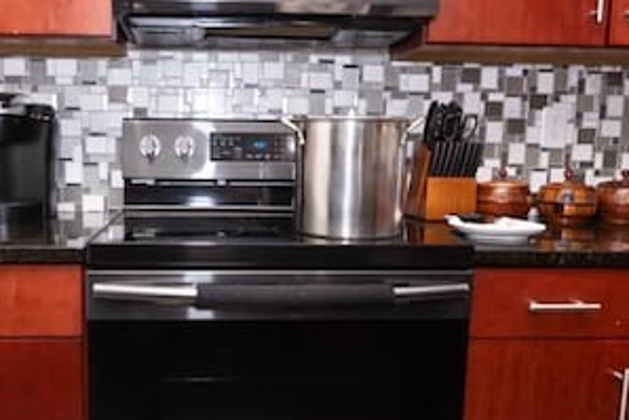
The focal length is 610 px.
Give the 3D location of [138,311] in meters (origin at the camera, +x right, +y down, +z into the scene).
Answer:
(-0.33, 0.19, 1.08)

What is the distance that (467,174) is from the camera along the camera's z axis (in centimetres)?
161

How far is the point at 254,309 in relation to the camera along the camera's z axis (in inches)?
43.4

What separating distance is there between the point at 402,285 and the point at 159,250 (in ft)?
1.49

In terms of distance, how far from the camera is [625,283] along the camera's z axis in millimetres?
1322

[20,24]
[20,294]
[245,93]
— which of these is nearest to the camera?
[20,294]

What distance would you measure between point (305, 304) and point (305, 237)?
17cm

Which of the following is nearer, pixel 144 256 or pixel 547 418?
pixel 144 256

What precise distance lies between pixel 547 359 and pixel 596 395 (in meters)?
0.13

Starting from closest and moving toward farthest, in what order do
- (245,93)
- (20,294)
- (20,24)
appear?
(20,294) < (20,24) < (245,93)

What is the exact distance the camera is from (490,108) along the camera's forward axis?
186cm

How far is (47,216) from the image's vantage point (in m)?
1.48

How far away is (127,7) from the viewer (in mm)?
1335

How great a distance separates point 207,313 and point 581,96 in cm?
135

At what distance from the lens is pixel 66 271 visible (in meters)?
1.09

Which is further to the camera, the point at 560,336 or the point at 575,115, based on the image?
the point at 575,115

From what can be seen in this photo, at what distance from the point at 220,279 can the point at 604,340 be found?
0.79 meters

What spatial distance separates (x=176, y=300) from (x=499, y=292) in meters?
0.63

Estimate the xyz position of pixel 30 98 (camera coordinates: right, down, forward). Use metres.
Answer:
(-0.78, -0.31, 1.58)

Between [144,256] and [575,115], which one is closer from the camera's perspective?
[144,256]

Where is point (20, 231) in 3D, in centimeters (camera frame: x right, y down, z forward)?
(-65, 5, 126)

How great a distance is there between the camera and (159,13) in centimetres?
140

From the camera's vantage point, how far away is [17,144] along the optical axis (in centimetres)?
138
